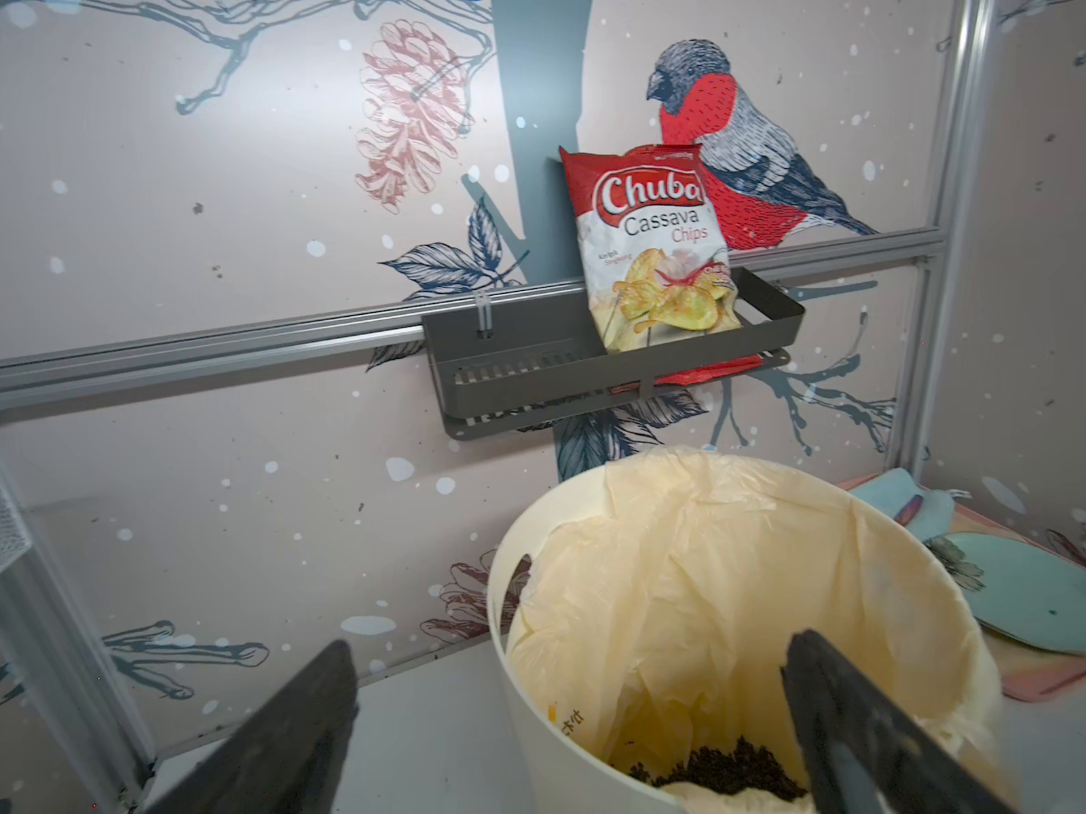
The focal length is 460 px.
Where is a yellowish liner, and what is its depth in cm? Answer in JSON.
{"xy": [689, 597], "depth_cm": 41.6}
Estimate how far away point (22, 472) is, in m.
0.428
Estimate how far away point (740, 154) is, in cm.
60.9
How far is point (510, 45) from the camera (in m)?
0.487
